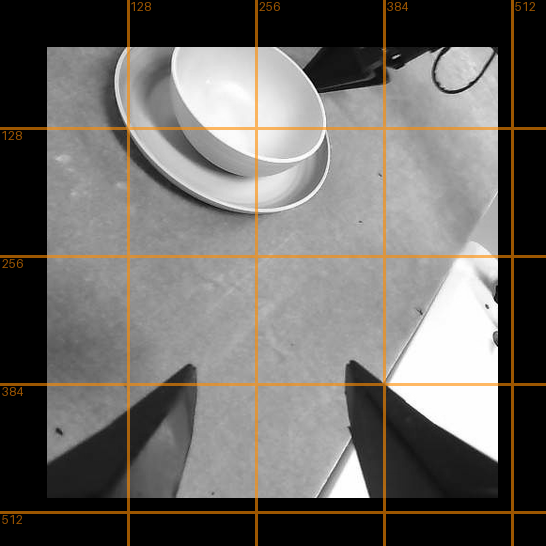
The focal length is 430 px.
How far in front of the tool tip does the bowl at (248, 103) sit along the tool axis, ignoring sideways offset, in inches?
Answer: 13.7 inches.
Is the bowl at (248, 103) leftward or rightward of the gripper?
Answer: Left.
